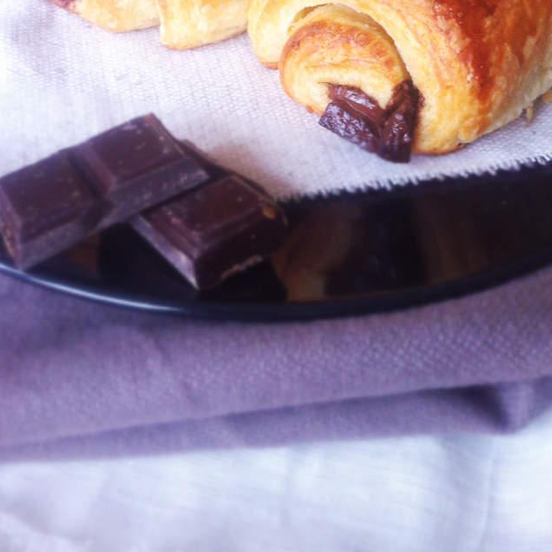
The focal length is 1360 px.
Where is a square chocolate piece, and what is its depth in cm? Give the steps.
Pixel: (214, 229)
Edges: (145, 238), (283, 220)
Apparent size = sqrt((283 - 145)^2 + (238 - 220)^2) = 139 px
True size ≈ 3.3 cm
Distance = focal length * true size / apparent size = 1360 * 3.3 / 139 = 32.3 cm
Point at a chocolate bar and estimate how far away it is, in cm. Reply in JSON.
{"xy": [91, 188], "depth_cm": 32.9}
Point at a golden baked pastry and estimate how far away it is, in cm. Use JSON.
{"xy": [434, 15], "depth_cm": 35.6}
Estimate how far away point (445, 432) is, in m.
0.335
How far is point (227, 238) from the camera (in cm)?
32.1
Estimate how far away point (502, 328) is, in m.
0.327
